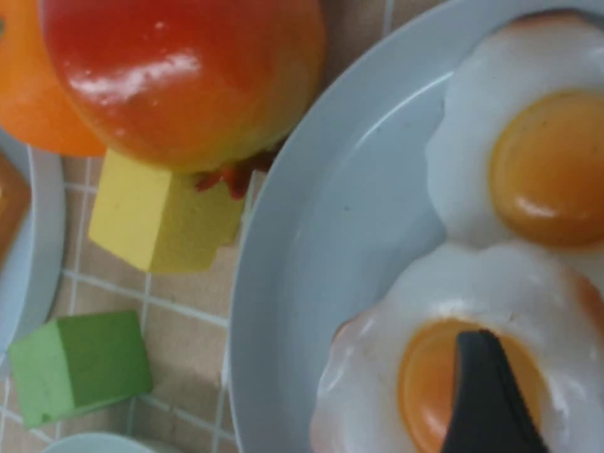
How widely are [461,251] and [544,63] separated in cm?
5.2

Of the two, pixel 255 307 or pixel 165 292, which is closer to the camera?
pixel 255 307

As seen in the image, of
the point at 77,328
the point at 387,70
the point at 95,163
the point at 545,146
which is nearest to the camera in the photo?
the point at 545,146

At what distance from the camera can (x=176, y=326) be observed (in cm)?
24.2

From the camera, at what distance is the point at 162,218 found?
7.80 inches

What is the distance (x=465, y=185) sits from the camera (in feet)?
0.499

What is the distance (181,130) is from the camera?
16.2 cm

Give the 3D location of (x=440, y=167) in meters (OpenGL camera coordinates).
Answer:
(0.039, 0.017, -0.159)

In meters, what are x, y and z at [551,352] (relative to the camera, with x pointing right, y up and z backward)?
(0.056, -0.028, -0.123)

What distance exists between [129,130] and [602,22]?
125 mm

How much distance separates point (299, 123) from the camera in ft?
0.587

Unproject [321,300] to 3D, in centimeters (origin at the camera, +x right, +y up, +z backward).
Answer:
(0.6, -2.5, -19.1)

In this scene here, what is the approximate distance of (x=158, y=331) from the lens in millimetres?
248

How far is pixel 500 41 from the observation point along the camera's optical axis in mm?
146

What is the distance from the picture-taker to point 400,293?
0.474 feet

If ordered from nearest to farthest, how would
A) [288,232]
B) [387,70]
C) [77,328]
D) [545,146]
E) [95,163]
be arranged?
[545,146], [387,70], [288,232], [77,328], [95,163]

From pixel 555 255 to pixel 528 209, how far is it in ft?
0.043

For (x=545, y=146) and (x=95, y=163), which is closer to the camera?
(x=545, y=146)

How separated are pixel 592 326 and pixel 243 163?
12.0cm

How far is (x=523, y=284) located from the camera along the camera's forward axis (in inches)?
4.99

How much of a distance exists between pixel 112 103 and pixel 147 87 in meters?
0.011

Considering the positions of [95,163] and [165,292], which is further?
[95,163]

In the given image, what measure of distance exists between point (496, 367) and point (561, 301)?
3.9 cm
